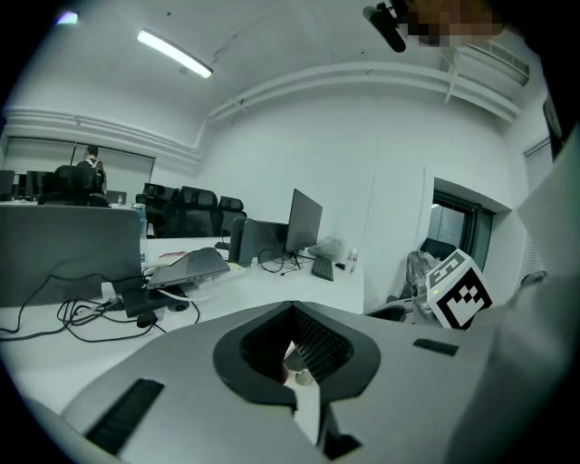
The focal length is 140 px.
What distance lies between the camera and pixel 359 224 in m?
1.283

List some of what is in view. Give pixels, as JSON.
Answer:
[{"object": "clip", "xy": [296, 362]}]

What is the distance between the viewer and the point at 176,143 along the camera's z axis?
181.0 cm

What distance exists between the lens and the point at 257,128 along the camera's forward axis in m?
1.932

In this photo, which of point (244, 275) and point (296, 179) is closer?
point (244, 275)

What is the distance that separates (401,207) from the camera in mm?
1077

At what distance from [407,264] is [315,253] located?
844mm

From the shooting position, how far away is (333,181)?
140.2cm

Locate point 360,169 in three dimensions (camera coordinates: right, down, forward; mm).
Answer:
(737, -680, 1262)

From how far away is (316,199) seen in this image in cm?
149.8

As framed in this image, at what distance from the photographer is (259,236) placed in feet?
2.332

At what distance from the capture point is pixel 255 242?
69.2cm

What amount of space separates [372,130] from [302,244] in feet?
4.934

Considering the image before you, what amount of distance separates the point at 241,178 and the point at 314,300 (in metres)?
2.126

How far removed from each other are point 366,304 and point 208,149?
412.0 cm

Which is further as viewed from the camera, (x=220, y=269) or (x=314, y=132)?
(x=314, y=132)

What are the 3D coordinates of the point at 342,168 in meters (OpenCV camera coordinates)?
(0.569, -0.718, 1.354)

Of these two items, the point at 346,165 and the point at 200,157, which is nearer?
the point at 346,165
